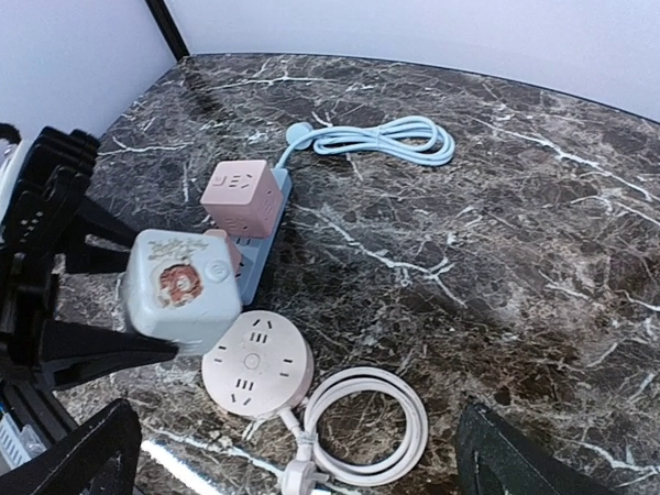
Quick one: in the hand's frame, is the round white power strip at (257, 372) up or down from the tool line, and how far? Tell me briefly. Move the gripper 0.156 meters down.
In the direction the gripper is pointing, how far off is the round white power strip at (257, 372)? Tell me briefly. Still 0.171 meters.
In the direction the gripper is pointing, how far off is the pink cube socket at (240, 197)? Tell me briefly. Still 0.279 meters.
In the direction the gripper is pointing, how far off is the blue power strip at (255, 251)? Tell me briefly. Still 0.287 meters.
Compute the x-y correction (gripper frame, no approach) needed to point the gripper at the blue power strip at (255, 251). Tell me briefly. Shift 0.046 meters left and 0.097 meters down.
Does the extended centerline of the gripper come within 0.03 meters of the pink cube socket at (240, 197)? no
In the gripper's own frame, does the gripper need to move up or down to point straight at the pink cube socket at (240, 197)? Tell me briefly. Move down.
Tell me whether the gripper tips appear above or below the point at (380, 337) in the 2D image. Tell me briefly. The gripper tips appear below the point at (380, 337) in the 2D image.
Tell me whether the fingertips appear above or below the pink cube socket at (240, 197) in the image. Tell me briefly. The fingertips appear below the pink cube socket at (240, 197) in the image.
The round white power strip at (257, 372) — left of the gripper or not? yes
